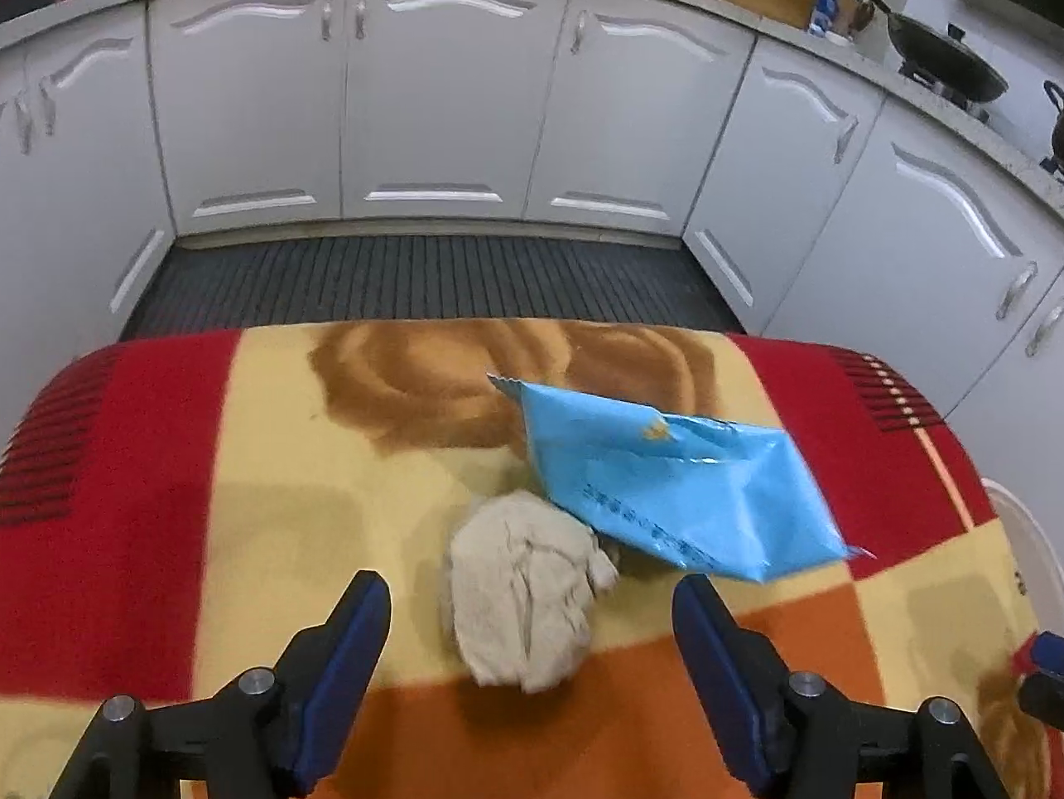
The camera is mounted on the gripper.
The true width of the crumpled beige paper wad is 4.0 centimetres.
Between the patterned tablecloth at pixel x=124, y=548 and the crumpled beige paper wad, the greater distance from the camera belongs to the patterned tablecloth.
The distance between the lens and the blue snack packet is 14.2 centimetres.
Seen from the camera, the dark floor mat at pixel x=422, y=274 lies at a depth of 109.8 centimetres.
